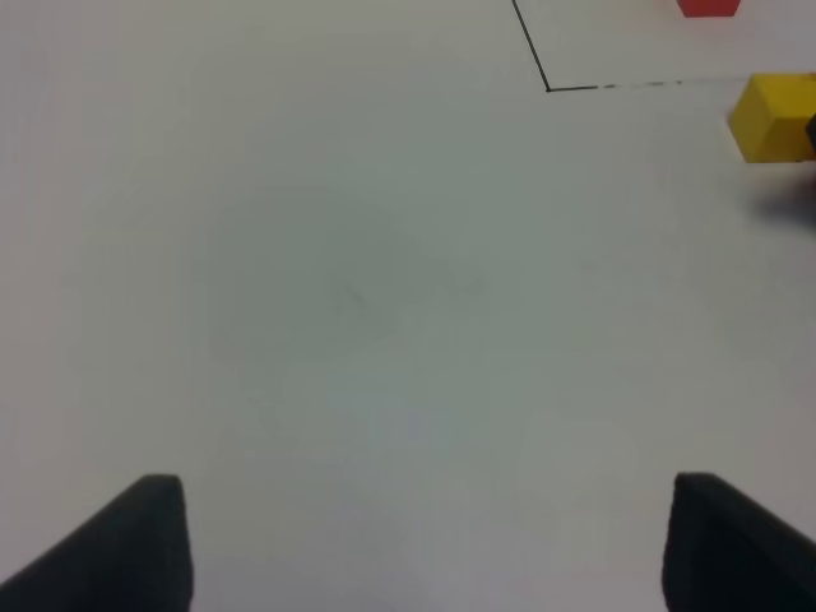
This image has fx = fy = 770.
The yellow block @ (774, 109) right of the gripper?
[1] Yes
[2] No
1
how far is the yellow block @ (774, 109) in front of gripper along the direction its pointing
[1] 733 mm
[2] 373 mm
2
